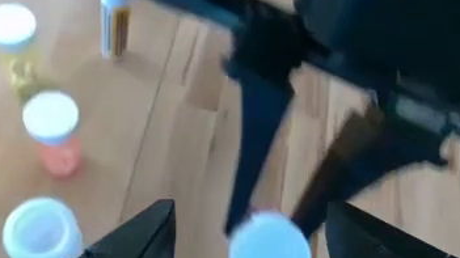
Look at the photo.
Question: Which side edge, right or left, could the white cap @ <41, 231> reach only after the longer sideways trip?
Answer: right

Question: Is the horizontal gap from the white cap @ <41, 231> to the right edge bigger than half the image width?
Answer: yes

